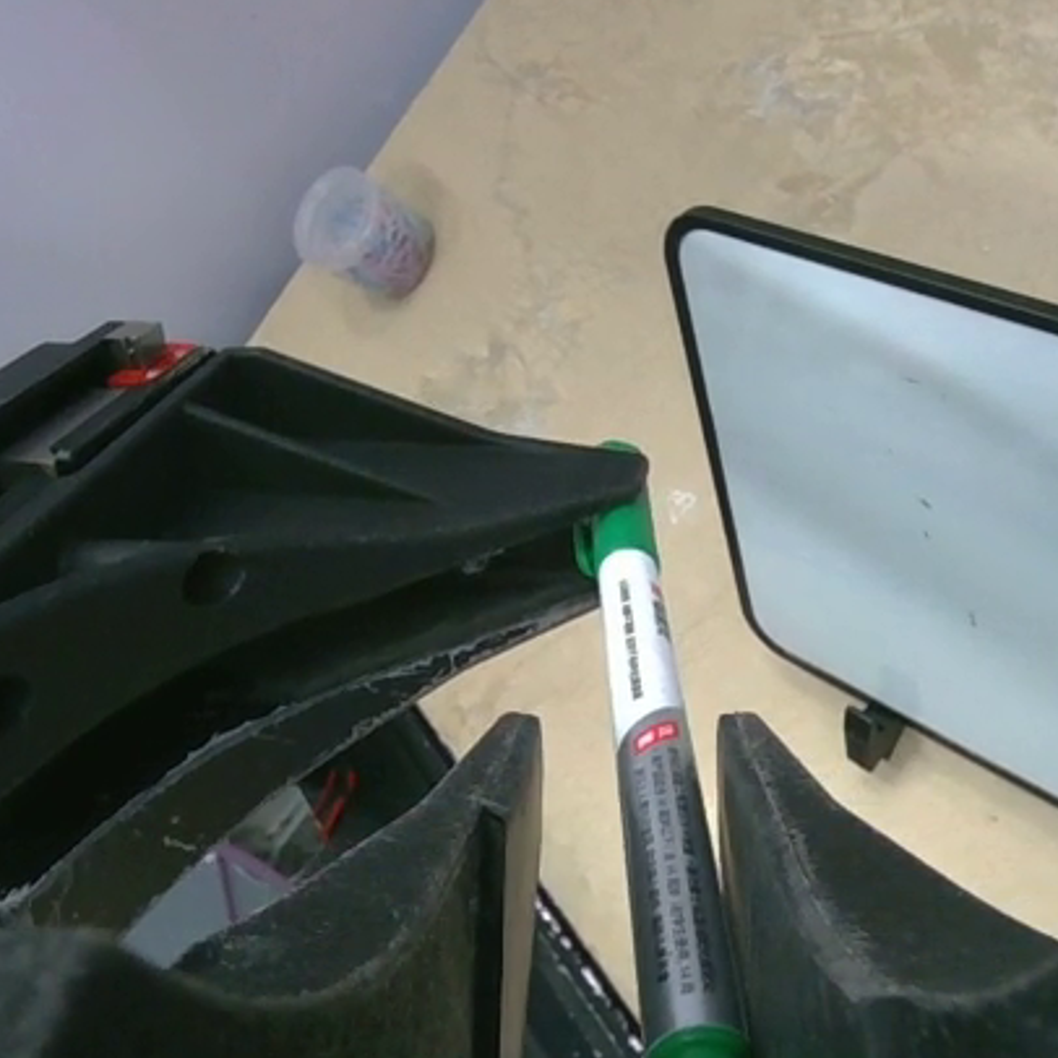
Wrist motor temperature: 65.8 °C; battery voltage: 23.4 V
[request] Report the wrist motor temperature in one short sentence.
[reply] The wrist motor temperature is 65.8 °C.
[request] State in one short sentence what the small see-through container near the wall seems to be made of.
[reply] It seems to be made of clear plastic.
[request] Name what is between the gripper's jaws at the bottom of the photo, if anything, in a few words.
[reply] a marker with green ends
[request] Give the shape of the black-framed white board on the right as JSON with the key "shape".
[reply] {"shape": "rectangle with rounded corners"}
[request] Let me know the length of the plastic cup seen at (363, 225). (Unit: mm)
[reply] approximately 78mm
